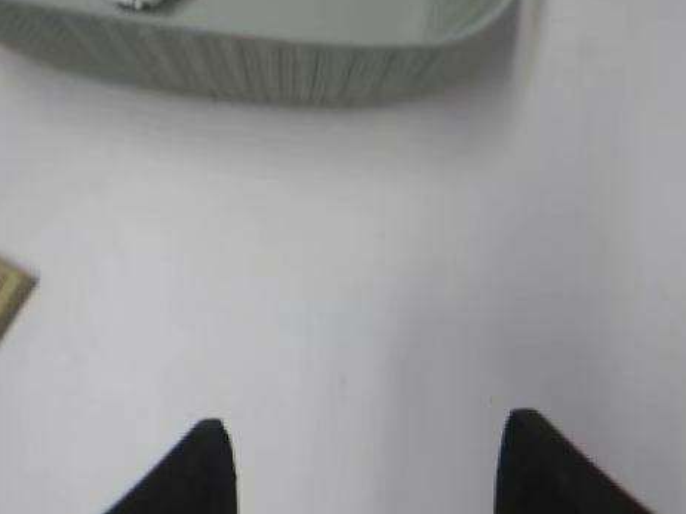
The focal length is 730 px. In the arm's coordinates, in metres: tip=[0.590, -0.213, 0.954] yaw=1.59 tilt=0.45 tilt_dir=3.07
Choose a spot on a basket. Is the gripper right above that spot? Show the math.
Basket: pixel (268, 59)
Where the gripper would land: (343, 394)
Gap right in the image ~ -0.023 m
Gap up in the image ~ 0.105 m
Image right, in the arm's axes = (cos(yaw), sin(yaw)) = (cos(1.59), sin(1.59)) = (-0.019, 1.000)
Image up, in the arm's axes = (-sin(yaw), cos(yaw)) = (-1.000, -0.019)
Move = gap right * image right + gap up * image up = -0.023 * (-0.019, 1.000) + 0.105 * (-1.000, -0.019) = (-0.105, -0.025) m
Target = tip + move = (0.590, -0.213) + (-0.105, -0.025) = (0.485, -0.238) m
Length of the move = sqrt((-0.105)**2 + (-0.025)**2) = 0.108 m
Lined up (within 0.02 m)? 0.108 >= 0.02, so no
